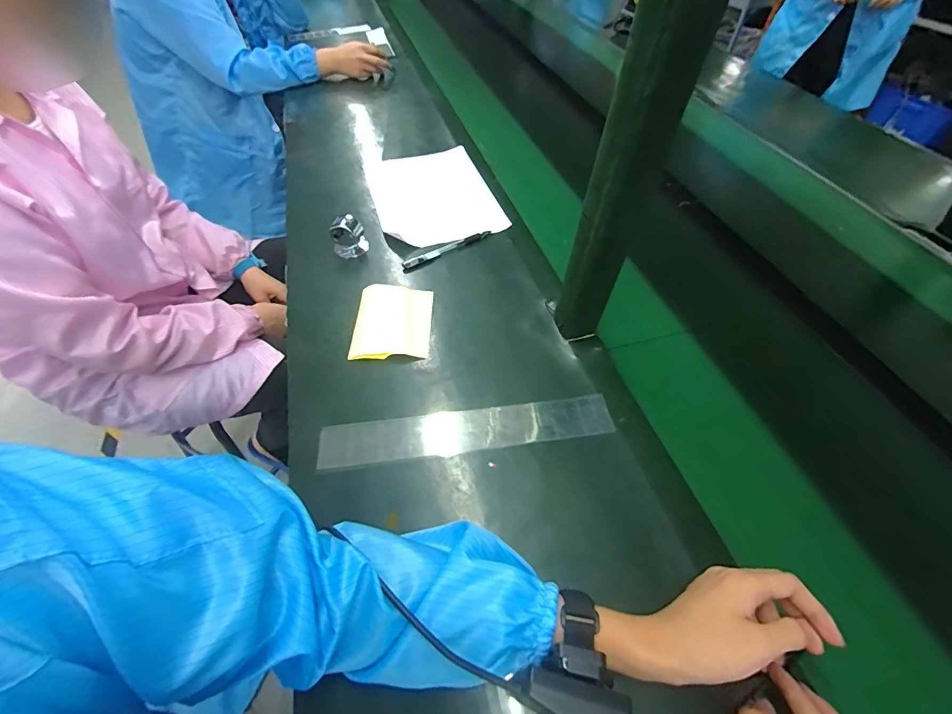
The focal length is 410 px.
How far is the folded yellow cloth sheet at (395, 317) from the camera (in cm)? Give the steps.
Opposite edges: (355, 323), (431, 323)
Real span: about 10.0 cm
Apparent span = 431 - 355 = 76 px
Distance from the camera = focal length * real span / apparent span = 410 * 10.0 / 76 = 53.9 cm
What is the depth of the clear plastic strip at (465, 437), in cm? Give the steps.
Opposite edges: (318, 448), (610, 415)
Real span: about 32.1 cm
Apparent span = sqrt((610 - 318)^2 + (448 - 415)^2) = 294 px
Distance from the camera = focal length * real span / apparent span = 410 * 32.1 / 294 = 44.8 cm
